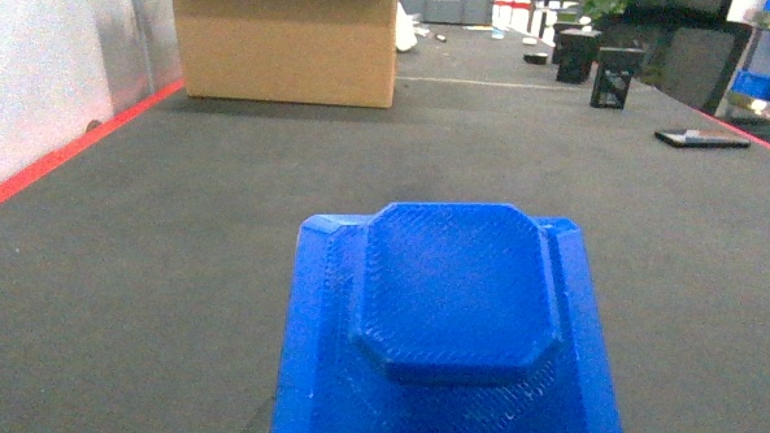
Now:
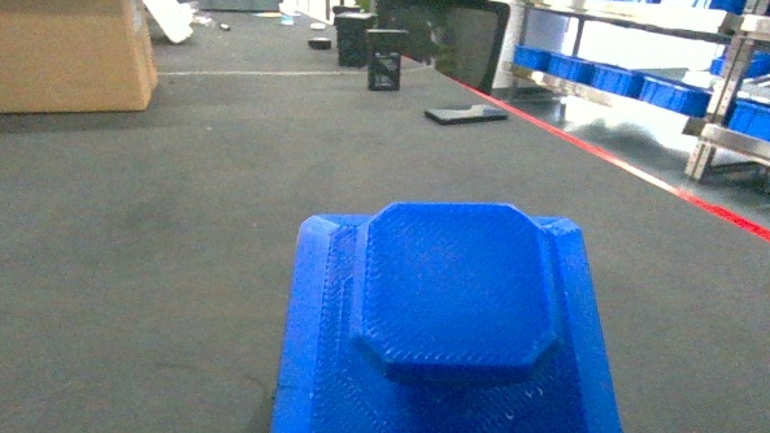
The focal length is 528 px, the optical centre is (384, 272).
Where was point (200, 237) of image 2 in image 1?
hidden
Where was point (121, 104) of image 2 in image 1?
[372, 101]
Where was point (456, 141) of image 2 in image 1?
[692, 164]
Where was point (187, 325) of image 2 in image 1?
hidden
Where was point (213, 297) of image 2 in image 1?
hidden
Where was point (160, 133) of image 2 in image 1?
[407, 129]
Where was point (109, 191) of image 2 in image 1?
[376, 174]
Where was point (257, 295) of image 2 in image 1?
hidden
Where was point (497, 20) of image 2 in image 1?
[734, 41]
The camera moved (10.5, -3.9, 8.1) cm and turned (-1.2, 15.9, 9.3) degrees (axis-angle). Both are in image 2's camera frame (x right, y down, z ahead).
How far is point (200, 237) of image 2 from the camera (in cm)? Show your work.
Same point in image 1: hidden, so can't triangulate
Depth by eye: about 59.7 cm
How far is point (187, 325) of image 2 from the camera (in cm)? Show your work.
Same point in image 1: hidden, so can't triangulate
Depth by eye: about 45.7 cm
